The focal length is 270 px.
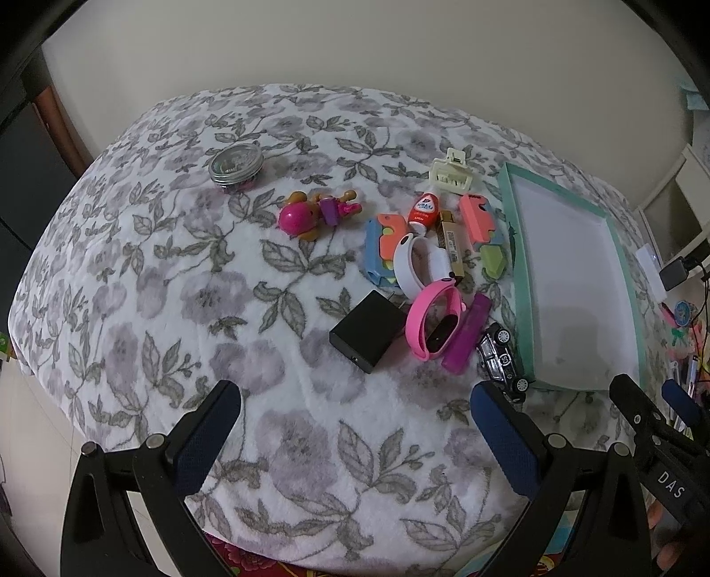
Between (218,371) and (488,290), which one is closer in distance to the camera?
(218,371)

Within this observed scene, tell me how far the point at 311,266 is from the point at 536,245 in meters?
0.271

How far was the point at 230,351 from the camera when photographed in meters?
0.217

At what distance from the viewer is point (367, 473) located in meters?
0.184

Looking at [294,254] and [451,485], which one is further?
[294,254]

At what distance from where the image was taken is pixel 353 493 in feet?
0.579

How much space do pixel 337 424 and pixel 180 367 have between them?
0.490 feet

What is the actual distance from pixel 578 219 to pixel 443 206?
0.833 ft

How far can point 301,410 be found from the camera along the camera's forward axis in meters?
0.202

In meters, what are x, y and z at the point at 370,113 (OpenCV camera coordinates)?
(0.028, -0.318, 0.372)

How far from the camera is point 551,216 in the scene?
0.302m

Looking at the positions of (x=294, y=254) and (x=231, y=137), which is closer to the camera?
(x=294, y=254)

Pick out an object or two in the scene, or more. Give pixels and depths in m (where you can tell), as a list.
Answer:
- red-and-white small bottle (422, 213): 0.261 m
- black toy car (504, 357): 0.196 m
- flowered blanket (133, 289): 0.234 m
- round metal tin (235, 167): 0.270 m
- pink wristband (433, 320)
- black charger block (366, 331): 0.203 m

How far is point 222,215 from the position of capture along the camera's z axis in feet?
0.900

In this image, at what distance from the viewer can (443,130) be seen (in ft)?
1.197

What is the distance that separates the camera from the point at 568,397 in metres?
0.210

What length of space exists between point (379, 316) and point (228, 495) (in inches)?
7.72

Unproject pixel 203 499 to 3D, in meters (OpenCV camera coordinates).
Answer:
(-0.127, 0.164, 0.161)
